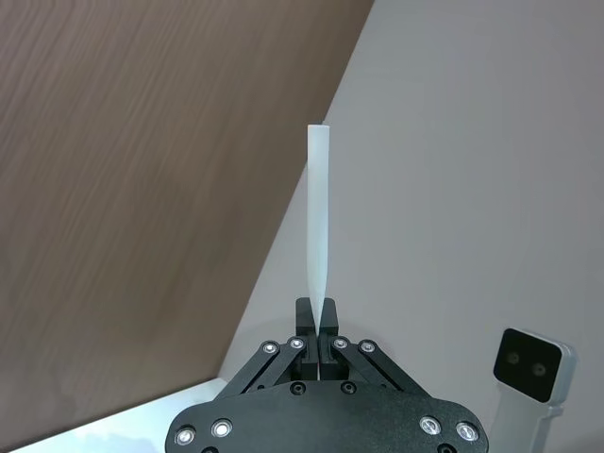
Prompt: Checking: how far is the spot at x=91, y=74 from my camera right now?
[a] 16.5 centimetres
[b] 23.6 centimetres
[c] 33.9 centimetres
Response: [c] 33.9 centimetres

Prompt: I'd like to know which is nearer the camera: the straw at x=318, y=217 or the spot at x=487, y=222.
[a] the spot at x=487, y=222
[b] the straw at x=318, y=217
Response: [b] the straw at x=318, y=217

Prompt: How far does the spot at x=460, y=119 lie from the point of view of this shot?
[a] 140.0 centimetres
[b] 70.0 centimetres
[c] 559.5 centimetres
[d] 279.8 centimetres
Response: [b] 70.0 centimetres

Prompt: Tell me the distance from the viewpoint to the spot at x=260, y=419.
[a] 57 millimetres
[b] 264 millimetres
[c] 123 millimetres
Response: [c] 123 millimetres

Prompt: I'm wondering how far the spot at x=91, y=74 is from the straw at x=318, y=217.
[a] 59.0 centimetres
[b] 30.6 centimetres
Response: [b] 30.6 centimetres

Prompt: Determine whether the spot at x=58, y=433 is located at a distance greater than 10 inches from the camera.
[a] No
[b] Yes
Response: [b] Yes

